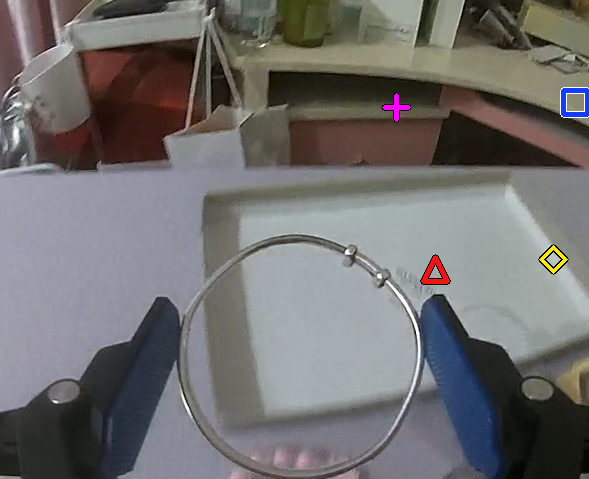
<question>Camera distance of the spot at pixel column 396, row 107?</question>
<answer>The spot at pixel column 396, row 107 sits about 73.9 centimeters away.</answer>
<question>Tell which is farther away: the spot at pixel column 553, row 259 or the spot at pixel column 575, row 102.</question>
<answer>Probably the spot at pixel column 575, row 102.</answer>
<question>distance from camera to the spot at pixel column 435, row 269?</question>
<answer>I'd say 33.4 centimeters.</answer>
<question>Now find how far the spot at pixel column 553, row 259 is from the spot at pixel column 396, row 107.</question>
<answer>It's about 47.7 centimeters.</answer>
